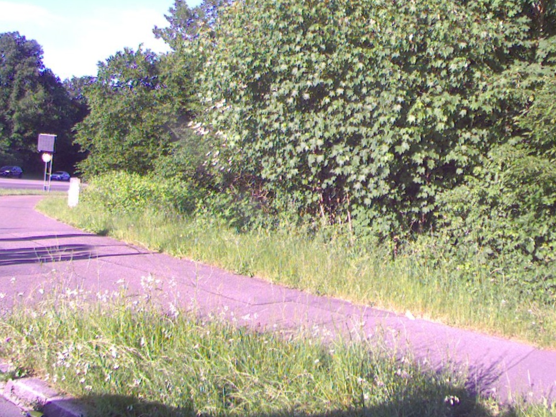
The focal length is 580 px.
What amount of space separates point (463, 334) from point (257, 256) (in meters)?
4.13

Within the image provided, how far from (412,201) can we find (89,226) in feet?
25.0

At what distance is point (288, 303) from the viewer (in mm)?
7647

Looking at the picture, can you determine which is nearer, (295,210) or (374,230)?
(374,230)

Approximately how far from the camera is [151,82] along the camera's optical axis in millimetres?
29772

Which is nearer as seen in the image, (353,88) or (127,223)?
(353,88)

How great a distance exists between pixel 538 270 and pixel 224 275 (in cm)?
472

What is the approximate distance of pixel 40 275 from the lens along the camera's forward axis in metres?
8.37

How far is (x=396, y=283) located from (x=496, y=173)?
7.68ft

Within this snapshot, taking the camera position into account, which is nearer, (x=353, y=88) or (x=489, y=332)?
(x=489, y=332)

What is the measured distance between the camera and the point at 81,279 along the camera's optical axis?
8.24 m

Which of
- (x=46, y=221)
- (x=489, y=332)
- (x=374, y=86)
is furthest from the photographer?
(x=46, y=221)

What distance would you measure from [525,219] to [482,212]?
0.65m

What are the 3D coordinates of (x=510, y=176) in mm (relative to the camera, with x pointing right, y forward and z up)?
(3608, 8789, 472)

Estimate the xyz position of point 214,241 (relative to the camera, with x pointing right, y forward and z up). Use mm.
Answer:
(-1203, 11288, -613)

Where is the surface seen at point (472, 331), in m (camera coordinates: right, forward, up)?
(2.35, 6.86, -1.42)

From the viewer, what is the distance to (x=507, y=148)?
7780 mm

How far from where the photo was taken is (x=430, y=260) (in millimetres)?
8891

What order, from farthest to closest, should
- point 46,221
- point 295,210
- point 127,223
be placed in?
point 46,221 > point 127,223 > point 295,210

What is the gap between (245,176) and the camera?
49.1ft

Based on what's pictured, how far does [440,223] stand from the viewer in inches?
390

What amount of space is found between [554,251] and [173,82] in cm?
2411

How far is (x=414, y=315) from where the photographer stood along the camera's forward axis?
737cm
